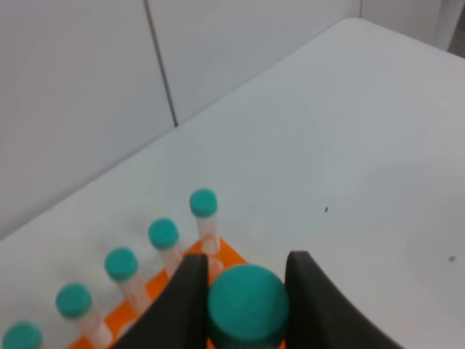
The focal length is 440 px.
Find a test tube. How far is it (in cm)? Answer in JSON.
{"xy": [247, 309], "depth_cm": 10.5}
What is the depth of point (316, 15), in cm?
63.4
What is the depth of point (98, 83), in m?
0.435
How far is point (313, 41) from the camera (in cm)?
66.1
